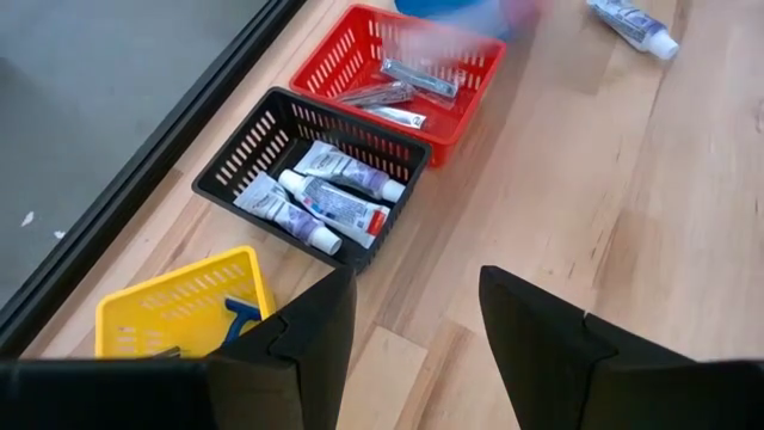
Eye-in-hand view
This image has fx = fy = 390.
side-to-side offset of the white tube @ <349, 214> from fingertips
Left: 1.6 inches
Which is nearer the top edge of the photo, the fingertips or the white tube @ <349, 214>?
The white tube @ <349, 214>
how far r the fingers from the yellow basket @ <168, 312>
9.7 inches
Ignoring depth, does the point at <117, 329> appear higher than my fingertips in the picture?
No
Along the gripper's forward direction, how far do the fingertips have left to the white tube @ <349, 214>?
7.7 inches
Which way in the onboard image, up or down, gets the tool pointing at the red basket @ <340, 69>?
Up
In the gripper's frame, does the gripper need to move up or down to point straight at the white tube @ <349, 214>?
Down
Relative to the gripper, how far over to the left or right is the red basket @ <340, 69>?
Left: 2.1 inches
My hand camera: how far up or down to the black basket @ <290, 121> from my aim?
Up: 0.8 inches
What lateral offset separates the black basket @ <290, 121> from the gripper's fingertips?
Left: 3.8 inches
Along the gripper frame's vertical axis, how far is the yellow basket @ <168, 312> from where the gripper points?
Down: 4.2 inches
